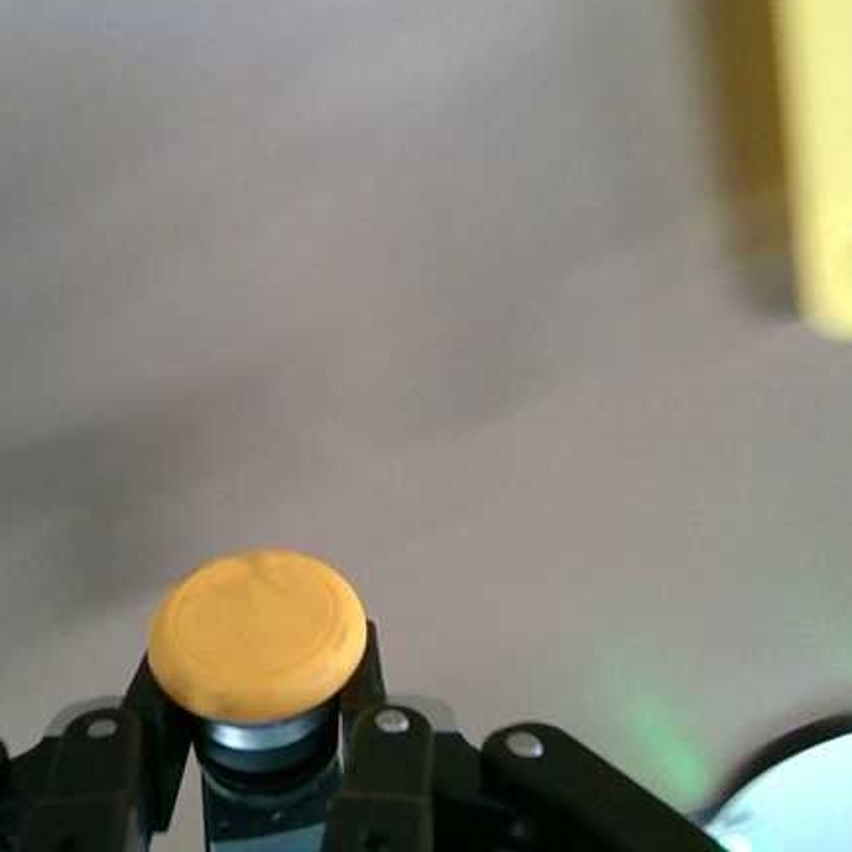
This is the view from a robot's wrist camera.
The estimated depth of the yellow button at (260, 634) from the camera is 130 millimeters.
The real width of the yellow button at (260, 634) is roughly 38 millimeters.
